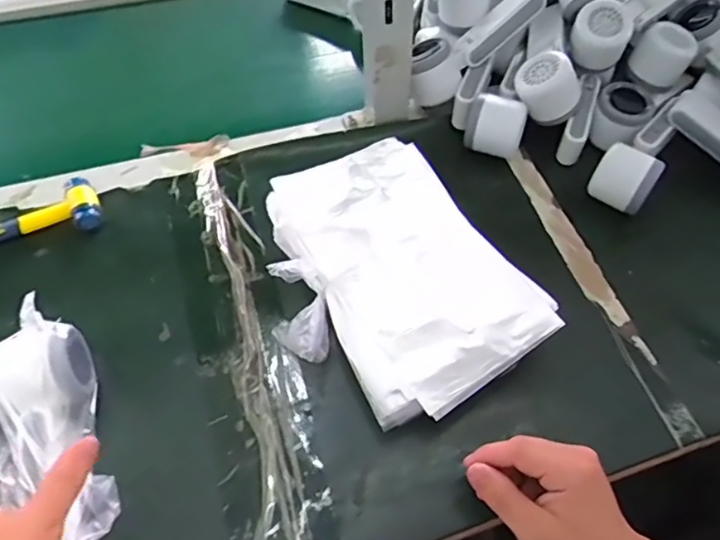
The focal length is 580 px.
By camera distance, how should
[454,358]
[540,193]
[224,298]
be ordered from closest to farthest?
[454,358]
[224,298]
[540,193]

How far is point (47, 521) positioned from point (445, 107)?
52.9cm

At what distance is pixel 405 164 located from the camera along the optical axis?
534 millimetres

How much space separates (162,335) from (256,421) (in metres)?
0.11

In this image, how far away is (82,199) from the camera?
57.0 centimetres

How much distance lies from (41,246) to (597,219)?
1.754ft

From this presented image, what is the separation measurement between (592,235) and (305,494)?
14.26 inches

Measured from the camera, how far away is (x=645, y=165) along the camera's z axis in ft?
1.77

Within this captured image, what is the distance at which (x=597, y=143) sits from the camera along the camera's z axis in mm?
615

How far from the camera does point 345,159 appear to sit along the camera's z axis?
53.3 cm

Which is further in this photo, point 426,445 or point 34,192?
point 34,192

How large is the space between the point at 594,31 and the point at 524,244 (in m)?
0.23

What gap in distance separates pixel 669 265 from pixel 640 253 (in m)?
0.03

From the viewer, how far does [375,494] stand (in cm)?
43.4

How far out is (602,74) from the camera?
60.8cm

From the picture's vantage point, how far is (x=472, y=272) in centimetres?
47.1

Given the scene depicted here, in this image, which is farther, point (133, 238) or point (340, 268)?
point (133, 238)

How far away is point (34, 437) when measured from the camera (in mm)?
420

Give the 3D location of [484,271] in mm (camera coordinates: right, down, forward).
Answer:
(103, 1, 475)

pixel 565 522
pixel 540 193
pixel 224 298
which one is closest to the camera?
pixel 565 522

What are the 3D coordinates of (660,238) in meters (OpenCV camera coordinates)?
(0.306, -0.032, 0.569)

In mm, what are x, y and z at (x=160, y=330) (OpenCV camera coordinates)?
(-169, 52, 510)

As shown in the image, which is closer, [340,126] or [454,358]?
[454,358]
